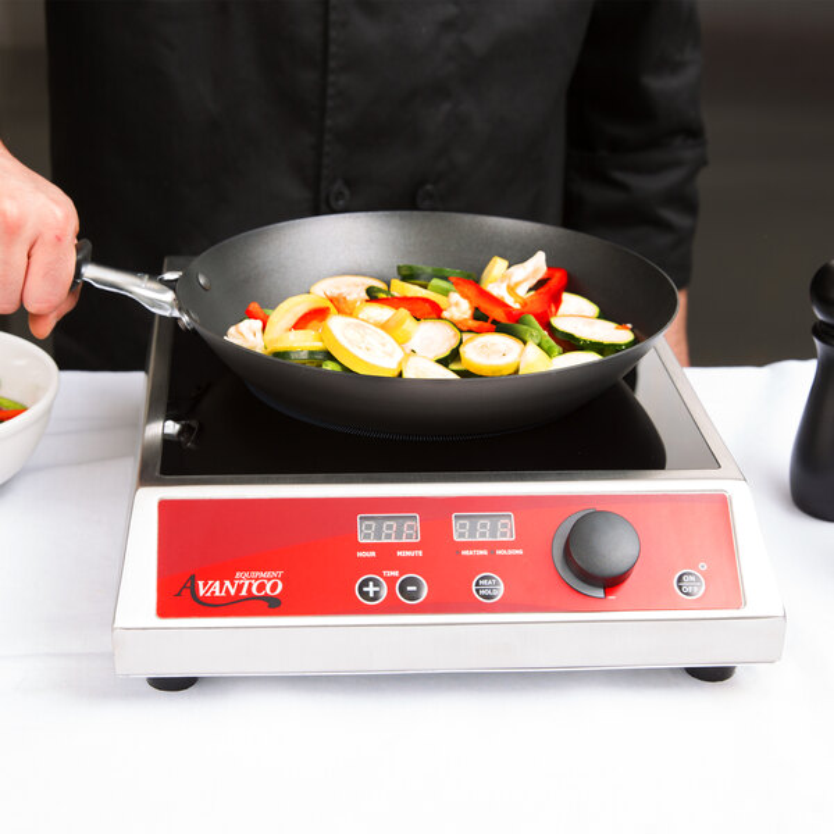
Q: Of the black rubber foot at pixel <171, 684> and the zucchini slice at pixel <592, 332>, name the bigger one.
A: the zucchini slice
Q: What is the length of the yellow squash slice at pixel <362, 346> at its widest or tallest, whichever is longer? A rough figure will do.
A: approximately 47mm
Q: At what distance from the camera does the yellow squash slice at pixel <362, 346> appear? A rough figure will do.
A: approximately 862mm
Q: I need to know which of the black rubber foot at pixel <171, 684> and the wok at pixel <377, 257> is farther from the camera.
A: the wok
